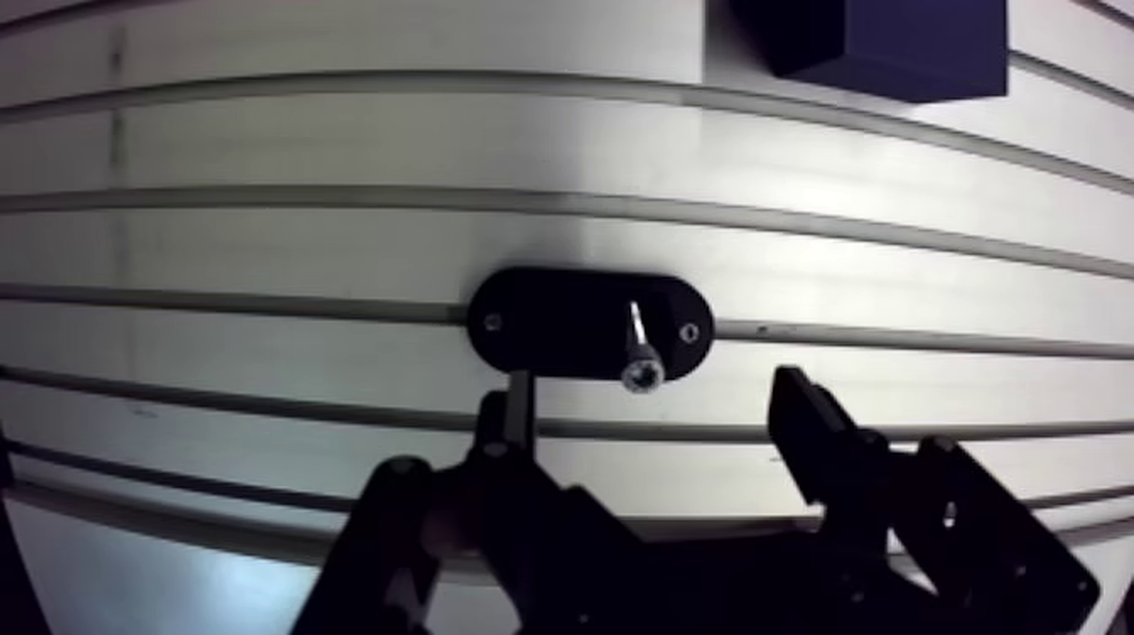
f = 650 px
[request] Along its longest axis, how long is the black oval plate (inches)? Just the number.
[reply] 4.1
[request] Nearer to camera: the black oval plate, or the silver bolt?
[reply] silver bolt
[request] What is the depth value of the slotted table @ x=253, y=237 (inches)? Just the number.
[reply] 10.6
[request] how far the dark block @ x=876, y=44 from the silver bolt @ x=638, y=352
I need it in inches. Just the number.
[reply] 5.5
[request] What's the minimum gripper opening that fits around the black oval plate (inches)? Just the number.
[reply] 1.8
